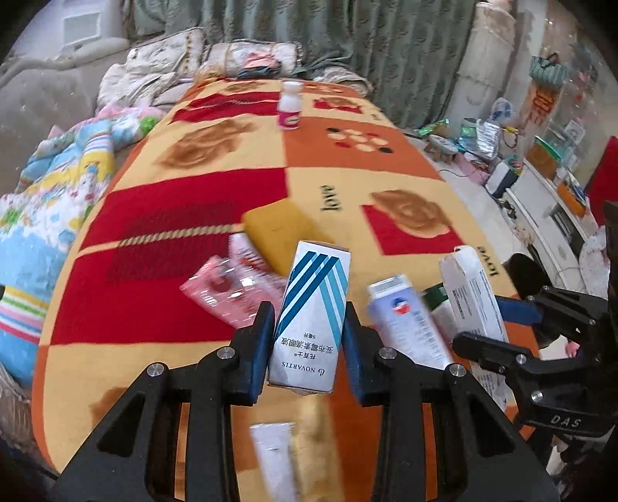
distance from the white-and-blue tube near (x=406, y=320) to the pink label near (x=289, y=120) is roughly 44.2 cm
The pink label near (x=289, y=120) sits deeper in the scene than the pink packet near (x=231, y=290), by 24.9 cm.
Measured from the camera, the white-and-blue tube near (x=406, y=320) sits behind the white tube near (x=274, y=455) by 7.7 cm.
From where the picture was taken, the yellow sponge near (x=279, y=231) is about 23.7 cm away.
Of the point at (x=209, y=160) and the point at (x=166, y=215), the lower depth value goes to the point at (x=166, y=215).
